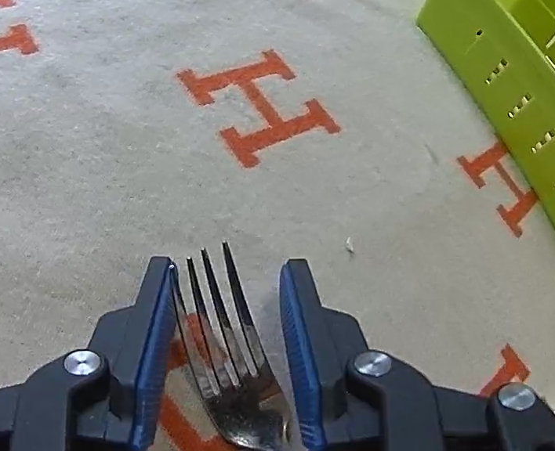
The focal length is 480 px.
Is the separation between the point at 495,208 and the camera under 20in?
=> Yes
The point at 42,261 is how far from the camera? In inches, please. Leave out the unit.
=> 4.7
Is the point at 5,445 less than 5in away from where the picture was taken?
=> Yes
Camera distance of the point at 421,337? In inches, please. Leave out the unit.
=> 6.1
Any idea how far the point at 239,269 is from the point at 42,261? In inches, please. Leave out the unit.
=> 2.2
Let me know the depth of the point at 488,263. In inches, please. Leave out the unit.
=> 7.1
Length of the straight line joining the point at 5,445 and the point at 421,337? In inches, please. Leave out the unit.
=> 5.0
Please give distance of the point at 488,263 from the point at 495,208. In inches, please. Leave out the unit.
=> 1.1
